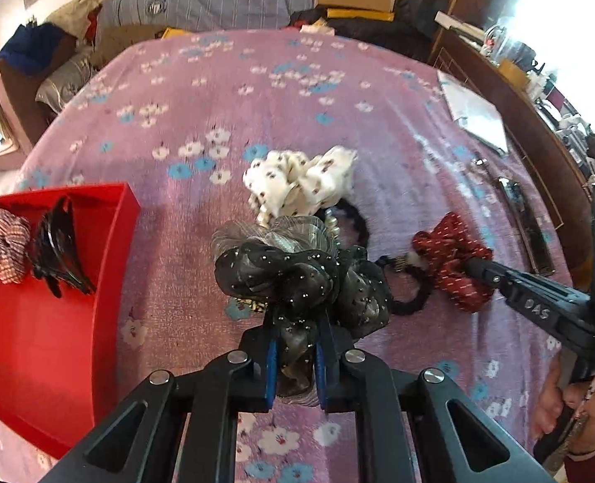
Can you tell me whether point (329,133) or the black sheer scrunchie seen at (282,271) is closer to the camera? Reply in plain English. Of point (329,133) and the black sheer scrunchie seen at (282,271), the lower depth value goes to the black sheer scrunchie seen at (282,271).
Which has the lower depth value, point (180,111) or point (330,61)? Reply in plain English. Of point (330,61) and point (180,111), the one nearer the lens is point (180,111).
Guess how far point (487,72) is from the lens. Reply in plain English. The distance between the lens and point (487,72) is 50.5 cm.
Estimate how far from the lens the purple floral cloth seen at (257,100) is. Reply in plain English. From where the picture was taken, the purple floral cloth seen at (257,100) is about 29.5 cm away.
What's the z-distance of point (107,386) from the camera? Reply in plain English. In this image, the depth of point (107,386) is roughly 12.3 cm.
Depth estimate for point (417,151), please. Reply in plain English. From the lens, point (417,151) is about 28.8 cm away.
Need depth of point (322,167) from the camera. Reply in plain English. The distance between the lens and point (322,167) is 19.1 cm.
